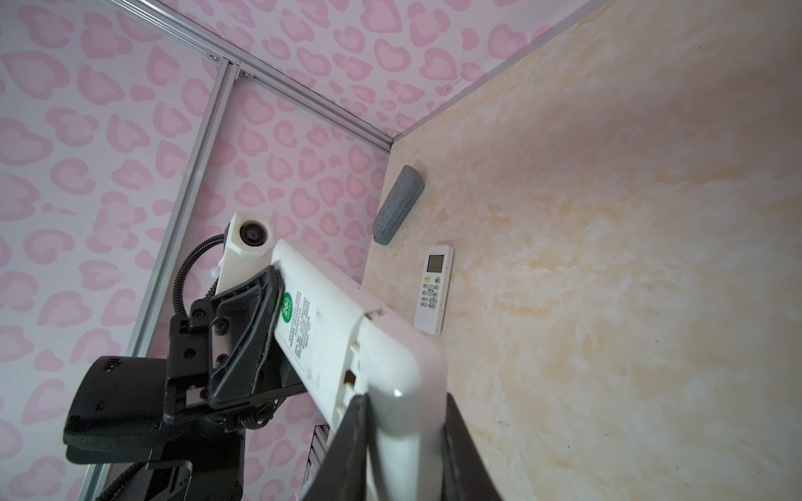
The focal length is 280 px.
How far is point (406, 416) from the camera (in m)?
0.08
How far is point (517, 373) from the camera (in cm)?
31.0
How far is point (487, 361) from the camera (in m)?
0.34
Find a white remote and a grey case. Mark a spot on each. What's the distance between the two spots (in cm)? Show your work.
White remote: pixel (432, 291), depth ≈ 43.9 cm
Grey case: pixel (405, 192), depth ≈ 55.9 cm
Offset across the image ≈ 17.3 cm
Depth offset = 55.9 - 43.9 = 12.0 cm
Total distance = √(offset across the image² + depth offset²) = √(17.3² + 12.0²) = 21.1 cm
